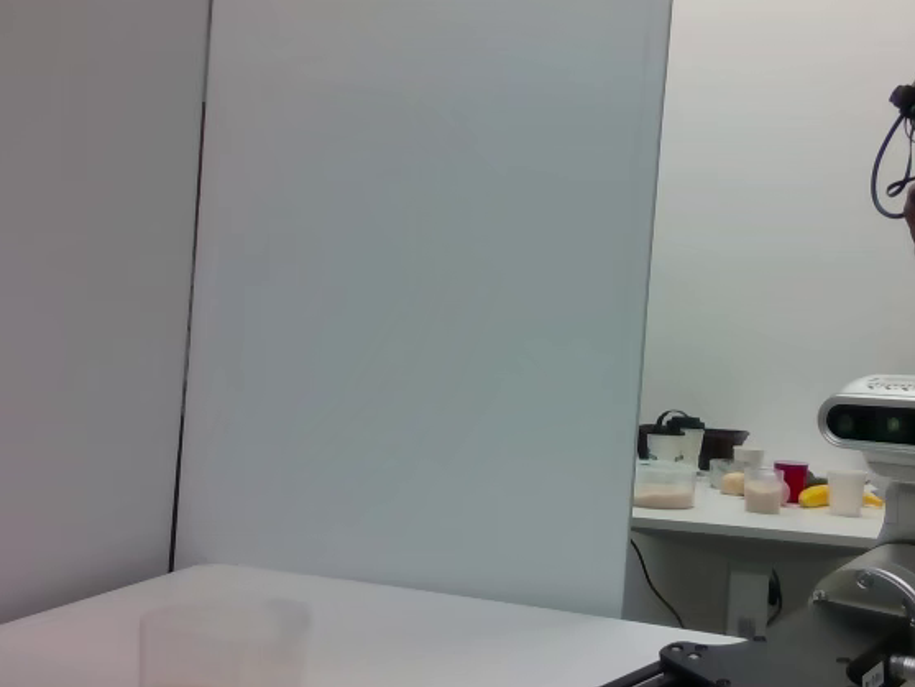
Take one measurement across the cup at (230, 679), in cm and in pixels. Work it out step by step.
Physical size ≈ 6.1 cm
Edge pixels: (142, 679), (301, 679)
Size in pixels = 301 - 142 = 159 px
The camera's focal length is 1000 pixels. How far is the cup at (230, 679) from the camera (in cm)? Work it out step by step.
Distance from the camera = focal length * physical size / size in pixels = 1000 * 6.1 / 159 = 38.4 cm
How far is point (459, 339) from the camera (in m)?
0.80
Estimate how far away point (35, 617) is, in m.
0.68
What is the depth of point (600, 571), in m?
0.78
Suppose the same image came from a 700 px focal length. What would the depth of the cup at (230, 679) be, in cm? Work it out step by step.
Distance from the camera = focal length * physical size / size in pixels = 700 * 6.1 / 159 = 26.9 cm
